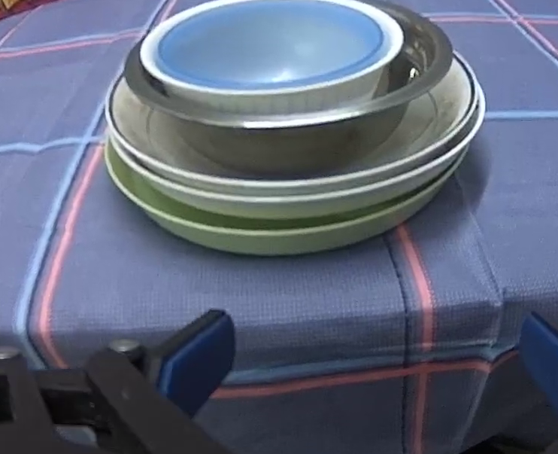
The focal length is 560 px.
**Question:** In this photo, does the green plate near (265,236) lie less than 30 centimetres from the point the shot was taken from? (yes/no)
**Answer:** yes

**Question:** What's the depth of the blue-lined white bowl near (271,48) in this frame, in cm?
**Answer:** 27.3 centimetres, roughly.

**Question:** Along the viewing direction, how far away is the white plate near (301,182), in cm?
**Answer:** About 19.4 centimetres from the camera.

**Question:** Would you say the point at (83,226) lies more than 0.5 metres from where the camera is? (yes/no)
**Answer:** no

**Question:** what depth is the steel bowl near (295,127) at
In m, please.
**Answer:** Roughly 0.184 metres.

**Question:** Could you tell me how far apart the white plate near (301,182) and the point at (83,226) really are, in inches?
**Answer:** I get 4.3 inches.

